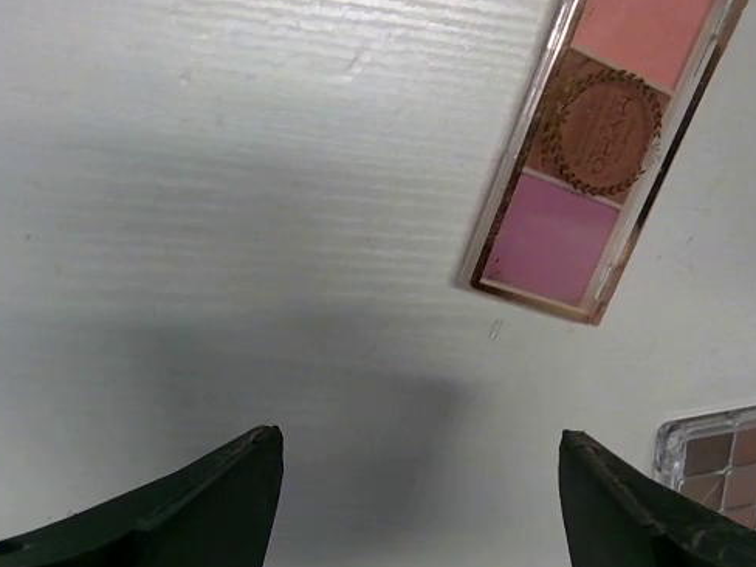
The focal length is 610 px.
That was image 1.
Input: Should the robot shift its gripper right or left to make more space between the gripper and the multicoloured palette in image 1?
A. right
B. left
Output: B. left
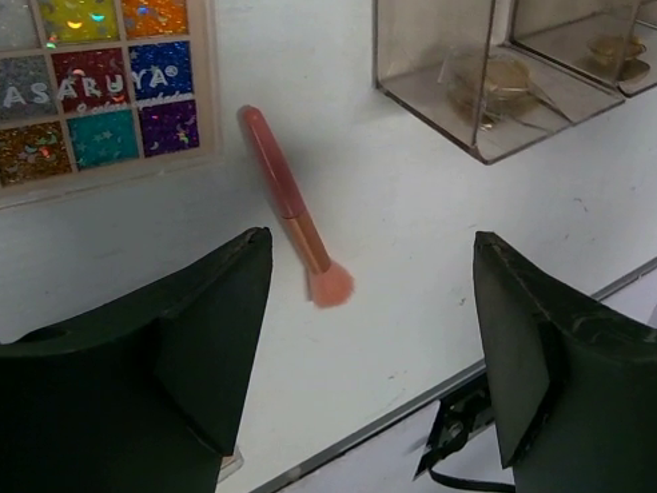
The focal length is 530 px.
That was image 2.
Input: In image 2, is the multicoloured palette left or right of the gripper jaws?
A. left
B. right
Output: A. left
